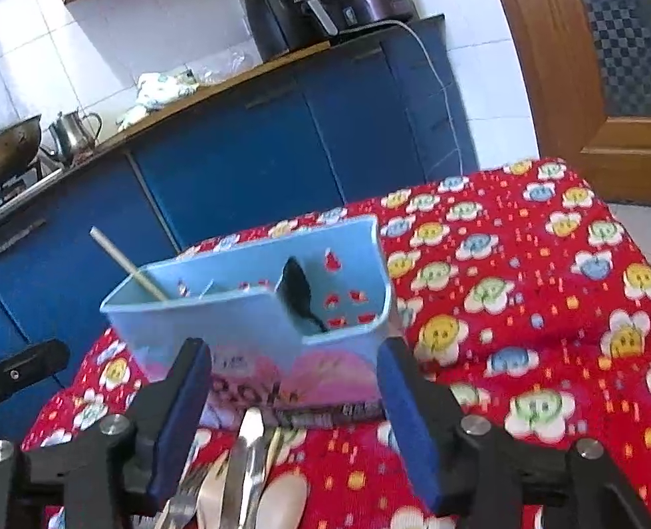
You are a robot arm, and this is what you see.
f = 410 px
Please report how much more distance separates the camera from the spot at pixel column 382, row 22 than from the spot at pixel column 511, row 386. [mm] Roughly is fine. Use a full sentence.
The offset in depth of the spot at pixel column 382, row 22 relative to the spot at pixel column 511, row 386 is 975 millimeters.
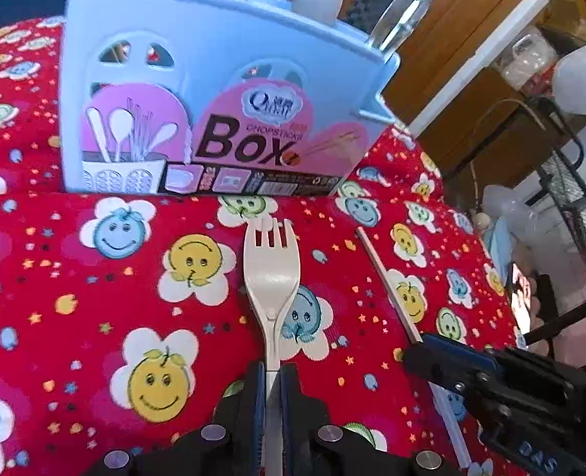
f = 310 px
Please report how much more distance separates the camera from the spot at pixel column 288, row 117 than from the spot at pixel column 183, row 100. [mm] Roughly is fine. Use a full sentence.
The offset in depth of the spot at pixel column 288, row 117 relative to the spot at pixel column 183, row 100 is 29 millimeters.
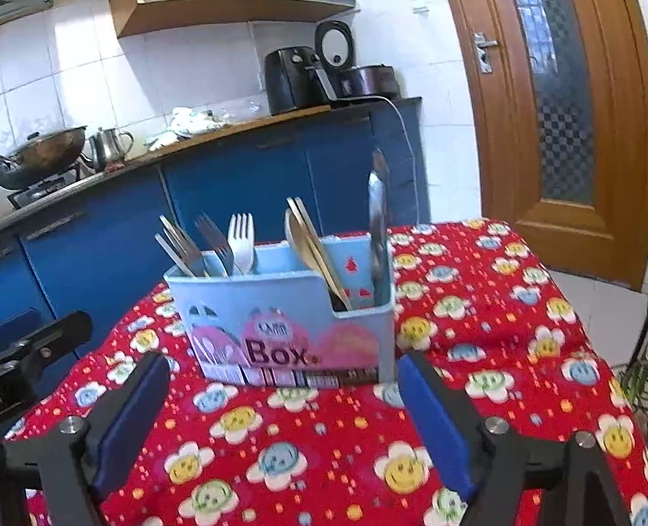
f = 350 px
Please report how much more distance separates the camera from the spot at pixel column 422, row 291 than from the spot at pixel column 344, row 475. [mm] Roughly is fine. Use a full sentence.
The offset in depth of the spot at pixel column 422, row 291 relative to the spot at pixel column 344, row 475 is 183 millimeters.
